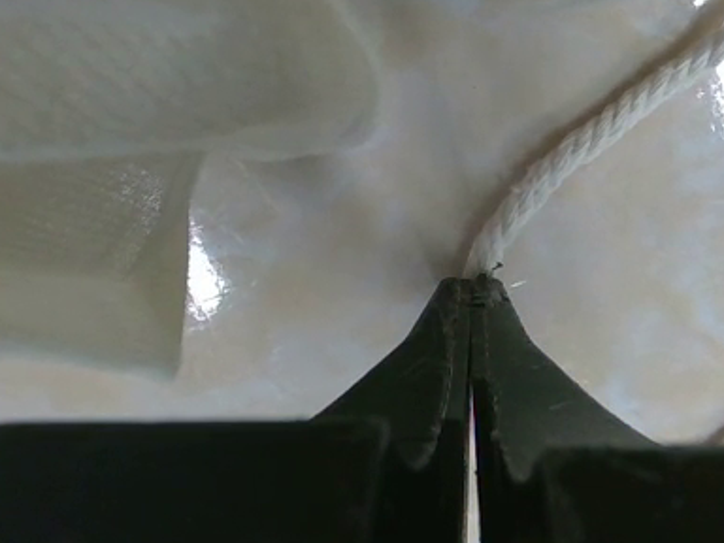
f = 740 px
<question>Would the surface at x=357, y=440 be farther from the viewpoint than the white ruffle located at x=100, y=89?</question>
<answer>no</answer>
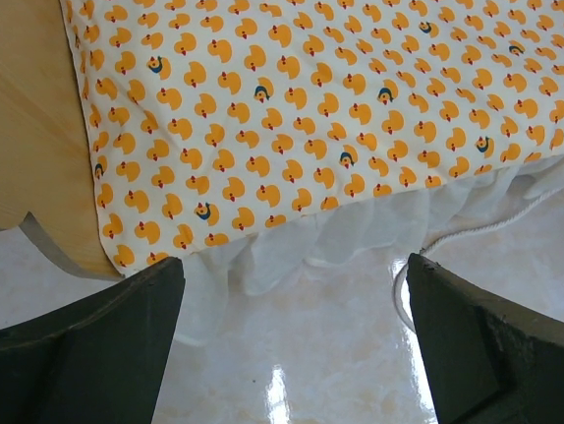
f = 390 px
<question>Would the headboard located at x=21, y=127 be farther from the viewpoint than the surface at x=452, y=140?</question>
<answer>no</answer>
